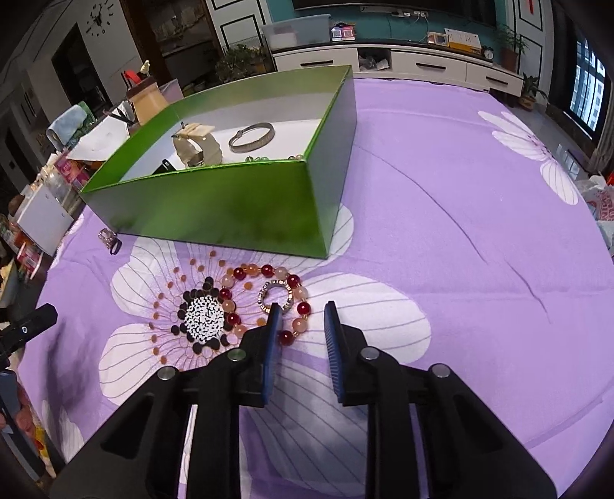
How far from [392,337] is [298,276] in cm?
6.6

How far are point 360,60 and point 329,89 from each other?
160.2cm

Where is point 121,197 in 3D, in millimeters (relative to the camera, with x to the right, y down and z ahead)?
(-152, -43, 150)

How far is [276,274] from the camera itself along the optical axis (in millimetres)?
146

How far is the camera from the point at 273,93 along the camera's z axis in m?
0.245

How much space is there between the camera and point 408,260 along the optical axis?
13.9 cm

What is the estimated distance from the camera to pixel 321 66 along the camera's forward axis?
20.4 cm

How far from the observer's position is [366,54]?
4.015ft

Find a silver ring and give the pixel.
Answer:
(276,298)

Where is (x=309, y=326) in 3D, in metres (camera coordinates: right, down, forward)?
(0.003, 0.043, 0.128)

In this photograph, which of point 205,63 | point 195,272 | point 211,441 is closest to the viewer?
point 211,441

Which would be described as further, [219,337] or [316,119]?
[316,119]

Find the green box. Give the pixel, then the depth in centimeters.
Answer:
(230, 200), 12.3 centimeters

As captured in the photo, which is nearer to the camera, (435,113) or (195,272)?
(195,272)

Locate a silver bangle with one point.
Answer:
(253, 136)

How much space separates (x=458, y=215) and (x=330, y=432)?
0.167 m

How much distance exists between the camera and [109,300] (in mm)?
167

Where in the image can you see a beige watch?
(198, 148)

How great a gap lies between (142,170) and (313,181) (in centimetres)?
28.9

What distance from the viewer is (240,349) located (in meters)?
0.080

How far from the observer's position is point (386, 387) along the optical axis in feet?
0.197
